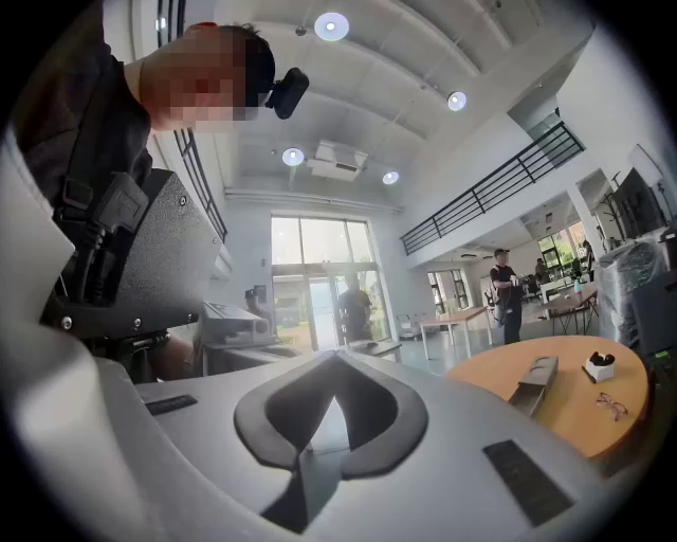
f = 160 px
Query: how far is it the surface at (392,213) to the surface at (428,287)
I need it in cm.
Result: 393 centimeters
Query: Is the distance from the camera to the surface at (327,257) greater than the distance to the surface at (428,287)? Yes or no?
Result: No
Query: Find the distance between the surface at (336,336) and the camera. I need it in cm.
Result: 512 centimeters
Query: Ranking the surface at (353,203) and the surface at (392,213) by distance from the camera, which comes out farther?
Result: The surface at (392,213)
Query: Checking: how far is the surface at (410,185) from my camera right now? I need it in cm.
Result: 627 centimeters
